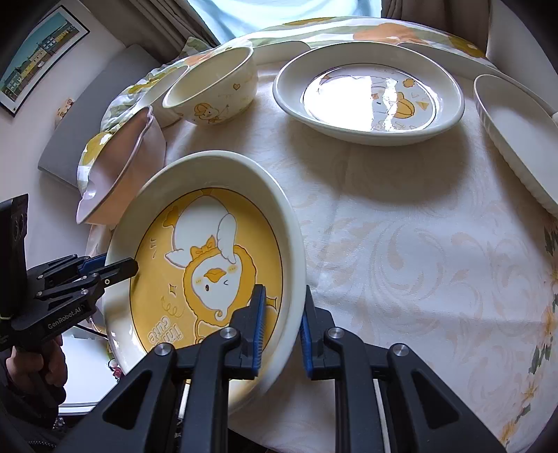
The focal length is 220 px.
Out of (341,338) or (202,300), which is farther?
(202,300)

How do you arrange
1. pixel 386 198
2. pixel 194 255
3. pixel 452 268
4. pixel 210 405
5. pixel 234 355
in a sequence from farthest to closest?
pixel 194 255
pixel 386 198
pixel 452 268
pixel 234 355
pixel 210 405

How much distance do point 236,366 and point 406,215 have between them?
0.120 meters

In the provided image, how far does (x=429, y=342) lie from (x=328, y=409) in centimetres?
7.2

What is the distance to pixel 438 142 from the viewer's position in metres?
0.117

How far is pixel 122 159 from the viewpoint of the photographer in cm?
22.9

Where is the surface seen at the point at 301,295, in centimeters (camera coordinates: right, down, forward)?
(0.9, 2.6, 9.1)

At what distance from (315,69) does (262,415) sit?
30.7cm

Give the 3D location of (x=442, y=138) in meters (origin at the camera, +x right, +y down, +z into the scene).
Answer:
(0.125, -0.077, 0.116)

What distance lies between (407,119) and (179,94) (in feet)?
0.811

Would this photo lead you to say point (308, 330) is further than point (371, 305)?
No

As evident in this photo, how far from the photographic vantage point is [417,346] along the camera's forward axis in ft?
0.296

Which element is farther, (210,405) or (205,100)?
(205,100)

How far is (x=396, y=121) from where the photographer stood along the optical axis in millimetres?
132

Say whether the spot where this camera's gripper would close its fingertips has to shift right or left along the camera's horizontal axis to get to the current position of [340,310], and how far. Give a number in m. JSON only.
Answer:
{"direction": "right", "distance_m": 0.032}

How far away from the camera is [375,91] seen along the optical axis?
14.6 cm

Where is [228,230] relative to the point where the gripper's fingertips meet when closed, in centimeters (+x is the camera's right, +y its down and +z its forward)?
(-3.8, -4.1, 1.6)

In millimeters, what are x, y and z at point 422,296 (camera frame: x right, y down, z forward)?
(80, 33, 98)

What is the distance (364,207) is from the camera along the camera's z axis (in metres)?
0.125

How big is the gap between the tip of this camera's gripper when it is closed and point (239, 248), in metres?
0.042

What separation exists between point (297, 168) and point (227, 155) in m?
0.051

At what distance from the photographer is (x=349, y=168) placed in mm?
136

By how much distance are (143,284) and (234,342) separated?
5.24 inches

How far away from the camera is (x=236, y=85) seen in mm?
157

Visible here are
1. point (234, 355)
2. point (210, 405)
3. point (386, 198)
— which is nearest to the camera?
point (210, 405)

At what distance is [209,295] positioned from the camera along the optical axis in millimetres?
134

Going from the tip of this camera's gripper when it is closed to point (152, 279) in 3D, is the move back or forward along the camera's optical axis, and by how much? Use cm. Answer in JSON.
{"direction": "forward", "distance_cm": 2.4}
